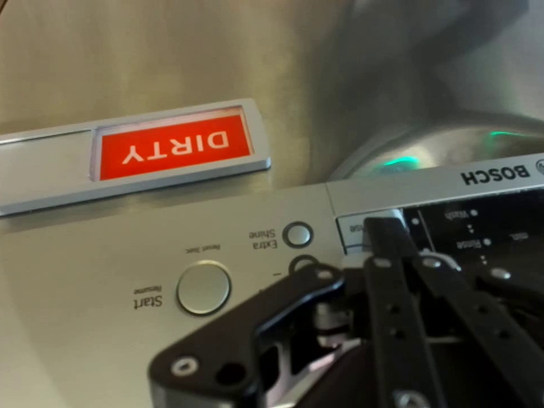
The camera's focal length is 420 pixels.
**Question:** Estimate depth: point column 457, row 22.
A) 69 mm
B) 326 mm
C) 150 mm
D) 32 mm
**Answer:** B)

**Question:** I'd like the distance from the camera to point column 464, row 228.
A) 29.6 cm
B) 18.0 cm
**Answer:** B)

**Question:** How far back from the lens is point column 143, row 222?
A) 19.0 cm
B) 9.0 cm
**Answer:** A)

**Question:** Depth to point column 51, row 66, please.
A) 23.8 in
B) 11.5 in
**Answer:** B)

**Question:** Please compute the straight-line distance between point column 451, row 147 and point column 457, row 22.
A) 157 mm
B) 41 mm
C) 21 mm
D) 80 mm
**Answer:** A)

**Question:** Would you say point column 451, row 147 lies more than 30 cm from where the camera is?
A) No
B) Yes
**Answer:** A)

